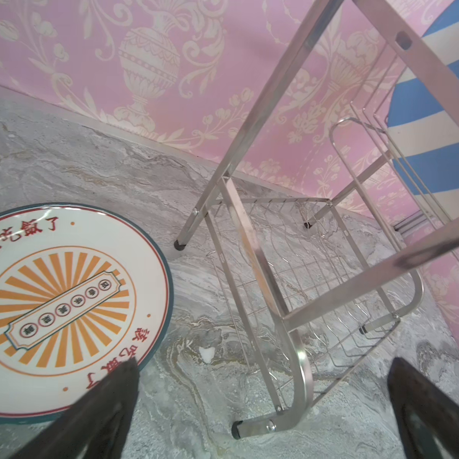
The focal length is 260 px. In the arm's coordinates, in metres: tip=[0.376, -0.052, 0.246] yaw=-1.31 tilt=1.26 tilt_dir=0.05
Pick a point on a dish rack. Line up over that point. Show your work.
Dish rack: pixel (318, 303)
Spot straight below the gripper: (124, 430)
Gap right in the picture: about 0.075 m
Gap up in the picture: about 0.062 m
Picture right, in the arm's axes = (cos(yaw), sin(yaw)) = (cos(-1.31), sin(-1.31)) = (0.258, -0.966)
Picture up, in the arm's axes = (-sin(yaw), cos(yaw)) = (0.966, 0.258)
Move = gap right * picture right + gap up * picture up = 0.075 * (0.258, -0.966) + 0.062 * (0.966, 0.258) = (0.079, -0.056) m
Goal = tip + move = (0.376, -0.052) + (0.079, -0.056) = (0.455, -0.108) m
Length of the move = sqrt(0.079^2 + (-0.056)^2) = 0.097 m
Lined up already (within 0.02 m)? 0.097 >= 0.02, so no
